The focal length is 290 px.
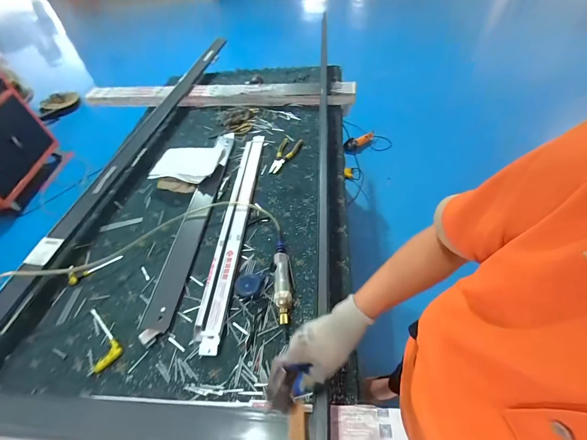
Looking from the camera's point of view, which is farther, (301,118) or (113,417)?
(301,118)

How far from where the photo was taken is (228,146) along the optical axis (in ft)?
3.558

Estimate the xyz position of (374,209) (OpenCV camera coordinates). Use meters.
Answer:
(0.559, -0.072, 2.014)

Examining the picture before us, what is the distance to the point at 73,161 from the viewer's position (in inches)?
90.06

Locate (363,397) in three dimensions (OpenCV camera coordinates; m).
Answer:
(0.279, 0.714, 1.163)

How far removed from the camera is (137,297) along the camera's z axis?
29.60 inches

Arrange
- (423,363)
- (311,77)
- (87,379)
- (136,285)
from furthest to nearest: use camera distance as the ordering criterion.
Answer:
(311,77), (136,285), (87,379), (423,363)

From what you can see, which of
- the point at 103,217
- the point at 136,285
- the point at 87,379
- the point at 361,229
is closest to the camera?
the point at 87,379

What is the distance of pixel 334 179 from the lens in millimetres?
957

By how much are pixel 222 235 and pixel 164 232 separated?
0.198 metres

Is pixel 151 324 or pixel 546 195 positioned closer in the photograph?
pixel 546 195

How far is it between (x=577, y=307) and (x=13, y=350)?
1.007 metres

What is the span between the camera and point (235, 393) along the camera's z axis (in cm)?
59.0

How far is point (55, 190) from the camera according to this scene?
2.119 m

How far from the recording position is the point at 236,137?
1145mm

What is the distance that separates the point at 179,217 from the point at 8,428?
0.554 m

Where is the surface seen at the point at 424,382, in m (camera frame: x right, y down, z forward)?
(0.152, 0.188, 0.336)

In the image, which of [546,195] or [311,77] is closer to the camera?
[546,195]

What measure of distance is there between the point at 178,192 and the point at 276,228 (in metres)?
0.378

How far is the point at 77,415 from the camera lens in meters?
0.512

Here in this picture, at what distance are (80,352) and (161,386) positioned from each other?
0.224m

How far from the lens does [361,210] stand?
6.521 feet

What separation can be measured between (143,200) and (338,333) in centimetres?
81.3
